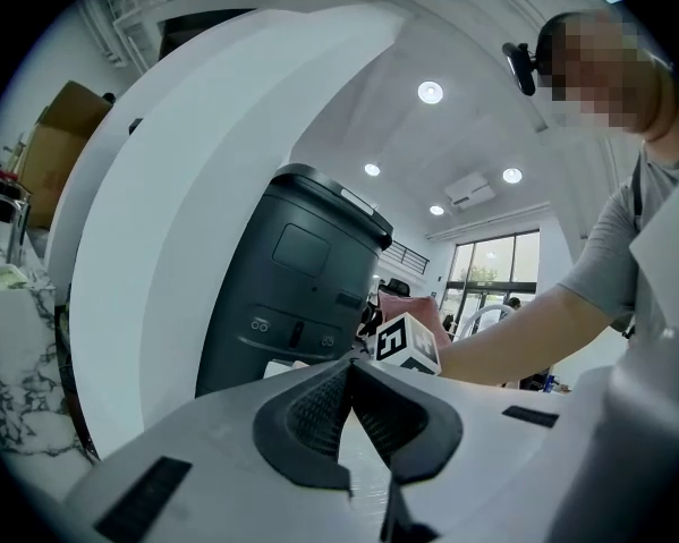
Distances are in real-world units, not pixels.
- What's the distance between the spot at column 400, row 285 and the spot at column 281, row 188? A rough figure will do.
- 2.0 m.
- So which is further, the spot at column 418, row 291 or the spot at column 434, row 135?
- The spot at column 418, row 291.
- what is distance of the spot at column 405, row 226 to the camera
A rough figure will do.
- 6.7 m.
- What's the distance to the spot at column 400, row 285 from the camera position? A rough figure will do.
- 2.2 m.
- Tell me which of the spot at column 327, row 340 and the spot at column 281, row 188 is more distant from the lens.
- The spot at column 327, row 340.
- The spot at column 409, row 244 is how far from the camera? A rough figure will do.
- 6.6 m.
